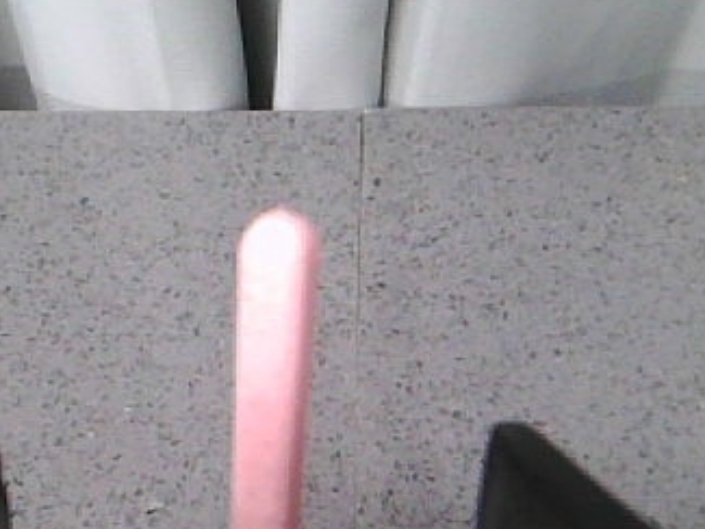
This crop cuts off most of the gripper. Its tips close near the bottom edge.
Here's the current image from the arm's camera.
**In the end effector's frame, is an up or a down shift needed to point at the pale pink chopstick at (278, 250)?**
up

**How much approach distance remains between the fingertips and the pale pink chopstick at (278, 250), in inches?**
0.3

